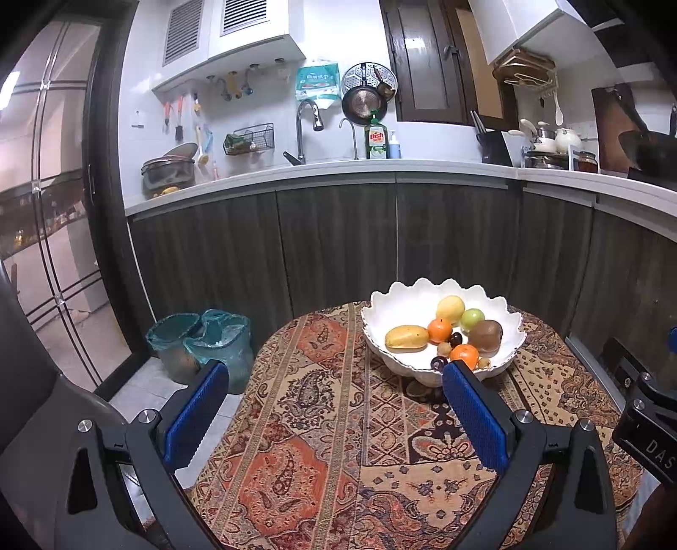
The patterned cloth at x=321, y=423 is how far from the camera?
approximately 30.2 centimeters
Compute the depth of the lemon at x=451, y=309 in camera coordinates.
approximately 45.2 centimeters
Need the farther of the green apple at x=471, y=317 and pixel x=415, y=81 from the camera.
pixel x=415, y=81
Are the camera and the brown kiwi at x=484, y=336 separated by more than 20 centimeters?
yes
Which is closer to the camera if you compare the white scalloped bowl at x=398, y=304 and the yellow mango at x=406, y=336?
the yellow mango
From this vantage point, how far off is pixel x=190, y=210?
approximately 89.3 centimeters
